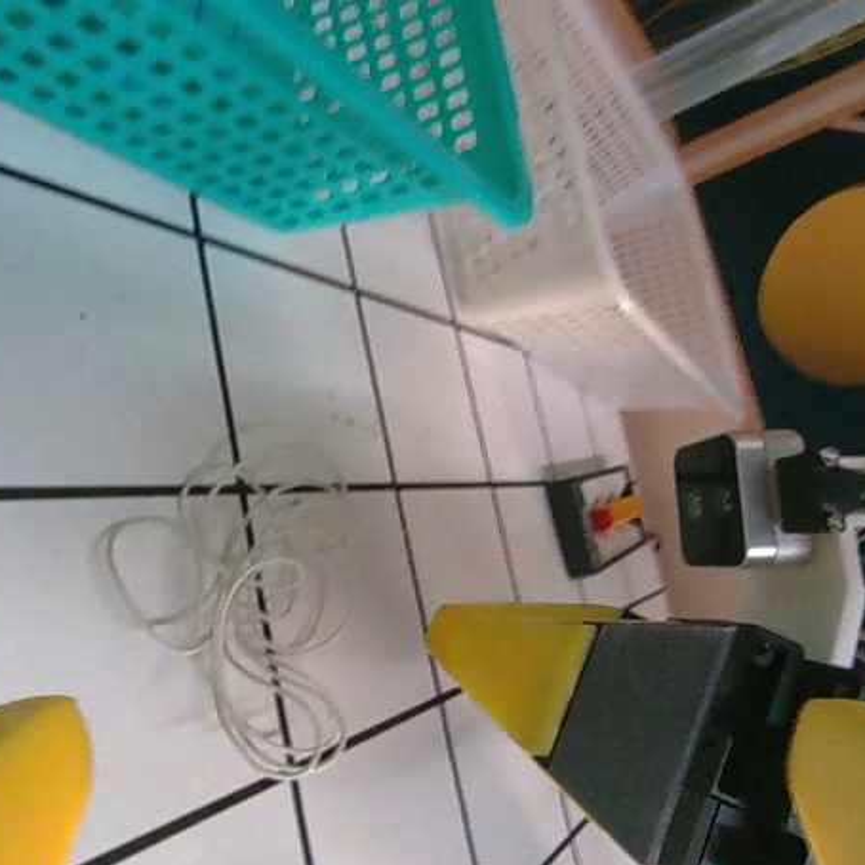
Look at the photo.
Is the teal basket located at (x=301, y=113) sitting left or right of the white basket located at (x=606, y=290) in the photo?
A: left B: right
A

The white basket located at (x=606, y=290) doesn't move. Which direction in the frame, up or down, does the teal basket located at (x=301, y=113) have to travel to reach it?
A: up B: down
B

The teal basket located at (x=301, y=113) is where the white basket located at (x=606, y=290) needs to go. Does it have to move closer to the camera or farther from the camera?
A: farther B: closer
B

